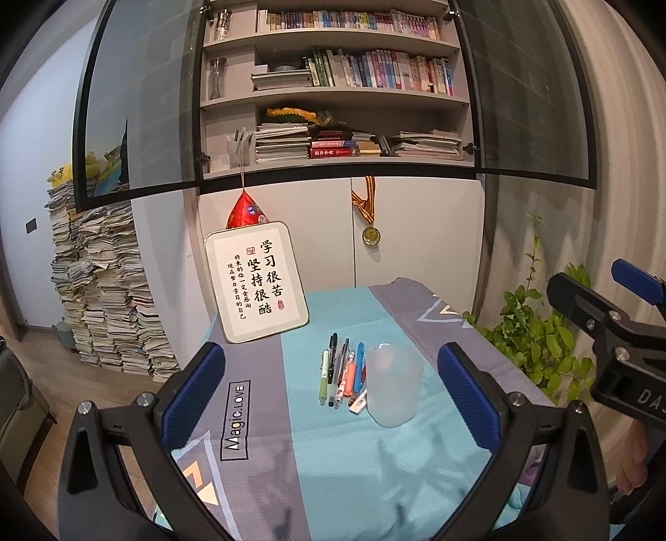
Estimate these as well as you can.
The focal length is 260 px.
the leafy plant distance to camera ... 57 cm
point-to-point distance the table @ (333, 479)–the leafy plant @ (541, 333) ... 72 cm
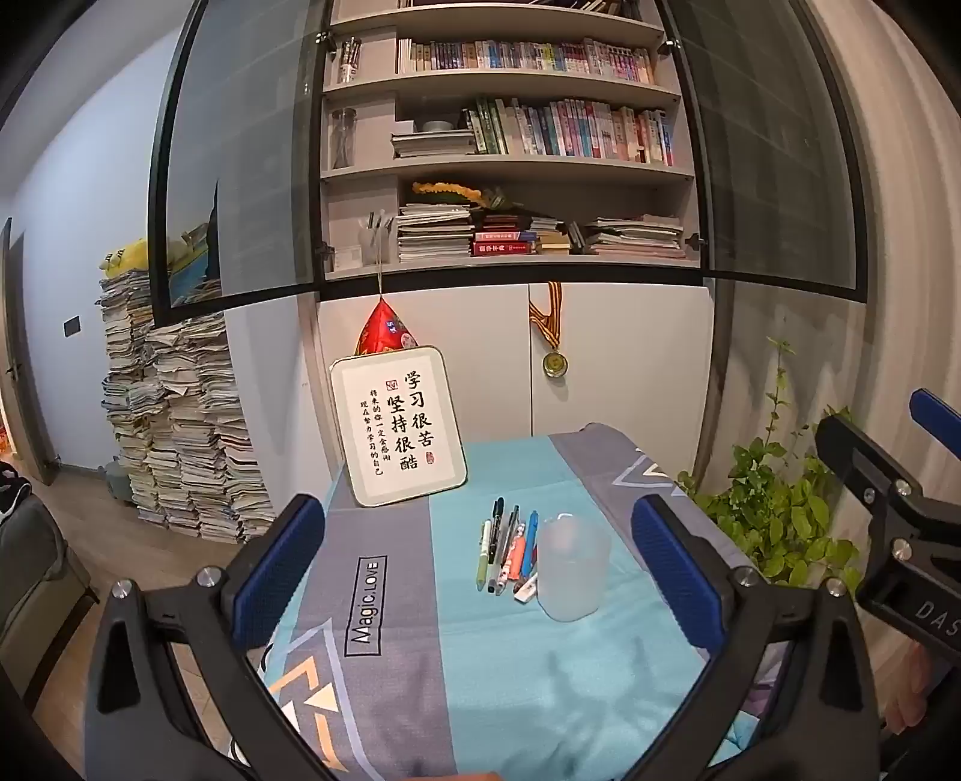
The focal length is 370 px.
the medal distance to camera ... 88 cm
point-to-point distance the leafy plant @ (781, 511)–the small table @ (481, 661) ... 71 cm
